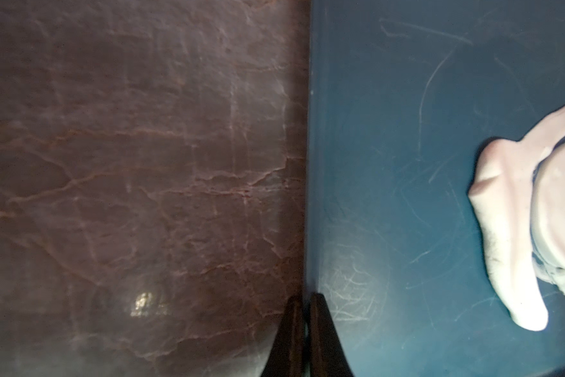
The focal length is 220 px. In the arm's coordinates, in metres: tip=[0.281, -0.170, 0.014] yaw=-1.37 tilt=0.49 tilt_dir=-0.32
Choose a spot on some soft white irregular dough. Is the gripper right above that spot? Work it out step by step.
Soft white irregular dough: pixel (508, 160)
Where the gripper would land: (305, 302)
Error right in the image: about 0.104 m
Error up in the image: about 0.060 m
Image right, in the arm's axes = (cos(yaw), sin(yaw)) = (cos(-1.37), sin(-1.37)) = (0.199, -0.980)
Image up, in the arm's axes = (-sin(yaw), cos(yaw)) = (0.980, 0.199)
Move = error right * image right + error up * image up = 0.104 * (0.199, -0.980) + 0.060 * (0.980, 0.199) = (0.079, -0.090) m
Goal = tip + move = (0.281, -0.170) + (0.079, -0.090) = (0.360, -0.260) m
Length of the move = sqrt(0.079^2 + (-0.090)^2) = 0.120 m
Lined up (within 0.02 m)? 0.120 >= 0.02, so no
